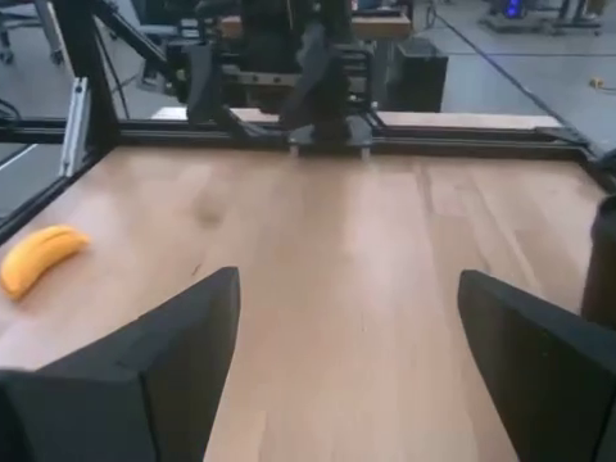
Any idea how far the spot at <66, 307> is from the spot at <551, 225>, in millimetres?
About 511 mm.
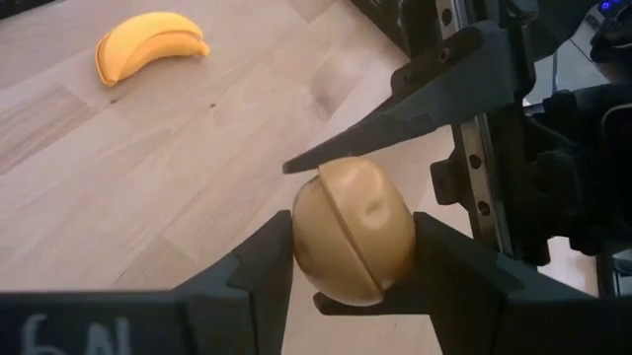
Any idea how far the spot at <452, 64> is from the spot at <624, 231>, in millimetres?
About 89 mm.
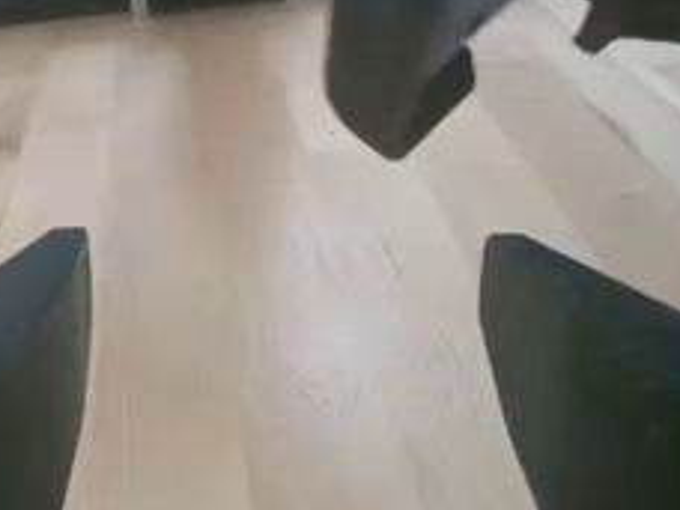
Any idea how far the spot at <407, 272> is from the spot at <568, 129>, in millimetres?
About 139 mm.
